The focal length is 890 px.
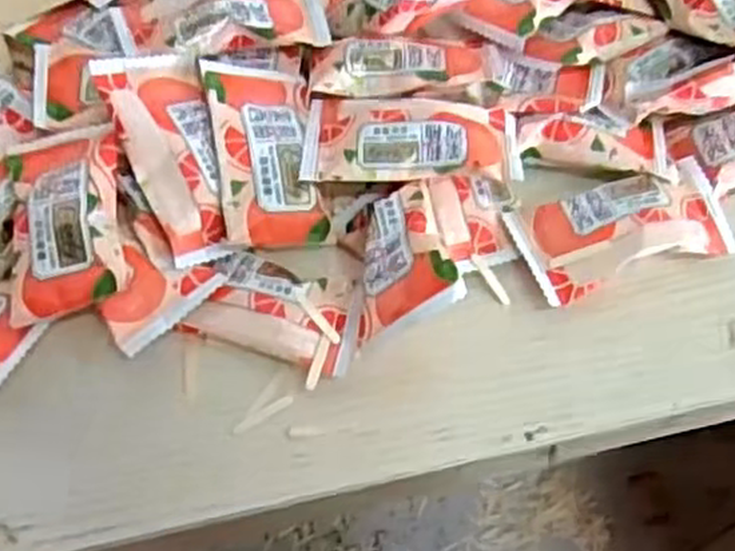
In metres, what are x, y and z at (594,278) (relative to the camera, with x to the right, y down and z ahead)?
(0.077, 0.001, 0.301)

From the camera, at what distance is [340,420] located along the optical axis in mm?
285

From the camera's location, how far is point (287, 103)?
32.3 cm

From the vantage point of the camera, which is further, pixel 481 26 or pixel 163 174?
pixel 481 26

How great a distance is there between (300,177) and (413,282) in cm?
5.8

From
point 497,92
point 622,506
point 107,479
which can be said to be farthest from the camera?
point 622,506

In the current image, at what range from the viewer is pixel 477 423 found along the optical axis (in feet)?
0.938

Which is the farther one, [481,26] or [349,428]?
[481,26]

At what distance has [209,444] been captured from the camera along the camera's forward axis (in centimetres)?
28.2

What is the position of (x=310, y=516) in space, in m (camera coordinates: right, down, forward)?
(-0.062, 0.266, 0.977)

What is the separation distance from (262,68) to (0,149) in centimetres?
9.6

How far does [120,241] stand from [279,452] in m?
0.087

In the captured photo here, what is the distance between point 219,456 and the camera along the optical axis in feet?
0.920

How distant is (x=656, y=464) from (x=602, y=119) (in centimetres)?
75.3

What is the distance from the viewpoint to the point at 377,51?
323 mm

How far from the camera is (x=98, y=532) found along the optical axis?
0.267m

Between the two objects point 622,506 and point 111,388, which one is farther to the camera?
point 622,506

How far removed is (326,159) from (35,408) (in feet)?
0.411

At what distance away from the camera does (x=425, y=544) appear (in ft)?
3.153

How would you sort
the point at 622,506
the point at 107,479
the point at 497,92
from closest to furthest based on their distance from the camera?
the point at 107,479 → the point at 497,92 → the point at 622,506

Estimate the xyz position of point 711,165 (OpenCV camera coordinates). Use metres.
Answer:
(0.125, -0.040, 0.321)

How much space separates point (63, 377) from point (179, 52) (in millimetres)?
121

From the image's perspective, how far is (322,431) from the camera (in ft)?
0.930
